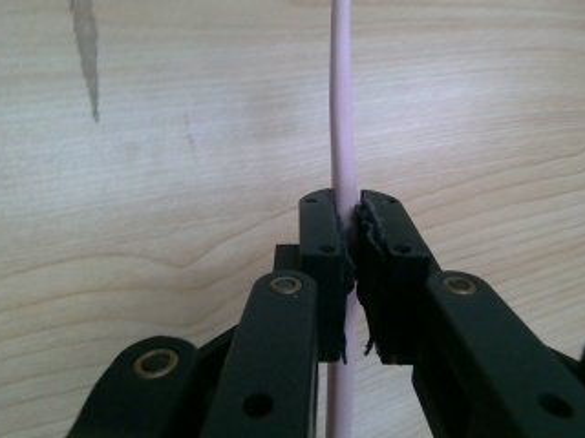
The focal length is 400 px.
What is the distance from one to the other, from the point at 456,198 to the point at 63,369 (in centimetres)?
18.6

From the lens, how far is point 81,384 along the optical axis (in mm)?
158

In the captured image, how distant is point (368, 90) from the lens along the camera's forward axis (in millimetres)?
182

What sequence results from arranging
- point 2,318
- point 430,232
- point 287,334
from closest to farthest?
point 287,334, point 2,318, point 430,232

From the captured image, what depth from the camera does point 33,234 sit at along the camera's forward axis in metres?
0.156

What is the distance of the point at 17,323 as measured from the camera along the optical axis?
6.07 inches

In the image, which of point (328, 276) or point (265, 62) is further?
point (265, 62)

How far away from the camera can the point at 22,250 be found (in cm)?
15.5

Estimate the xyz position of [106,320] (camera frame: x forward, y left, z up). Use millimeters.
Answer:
(160, 74, -41)

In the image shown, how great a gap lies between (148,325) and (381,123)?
0.135m

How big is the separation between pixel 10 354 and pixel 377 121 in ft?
0.588

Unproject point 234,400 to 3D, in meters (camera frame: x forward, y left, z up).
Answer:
(0.051, 0.007, -0.023)

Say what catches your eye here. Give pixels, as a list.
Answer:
- toothbrush (340, 117)

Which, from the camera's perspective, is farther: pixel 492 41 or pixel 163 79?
pixel 492 41

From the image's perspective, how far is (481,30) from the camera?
19.4 centimetres

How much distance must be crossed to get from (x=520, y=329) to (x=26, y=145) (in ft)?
0.572

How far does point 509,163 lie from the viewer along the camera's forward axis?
196mm

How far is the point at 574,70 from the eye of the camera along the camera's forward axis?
205 mm
